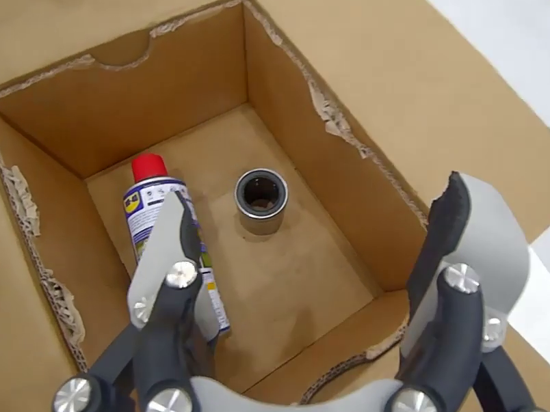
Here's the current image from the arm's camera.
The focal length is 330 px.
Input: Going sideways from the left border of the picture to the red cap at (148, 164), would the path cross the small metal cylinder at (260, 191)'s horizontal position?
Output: no
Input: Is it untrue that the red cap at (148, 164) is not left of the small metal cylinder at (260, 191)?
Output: yes
